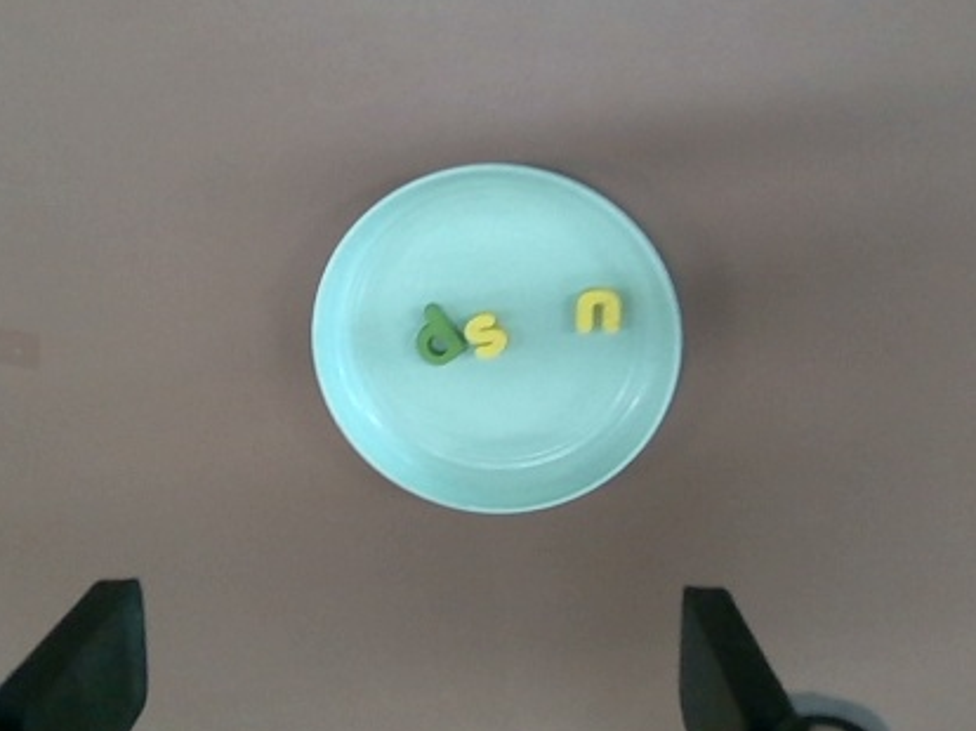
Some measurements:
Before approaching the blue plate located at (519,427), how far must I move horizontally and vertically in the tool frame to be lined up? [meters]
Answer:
You'd move 0.036 m right and 0.068 m down.
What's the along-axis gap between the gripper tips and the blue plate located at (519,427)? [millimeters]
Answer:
Still 355 mm.
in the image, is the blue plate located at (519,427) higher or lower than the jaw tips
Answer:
In the image, the blue plate located at (519,427) appears higher than the jaw tips.
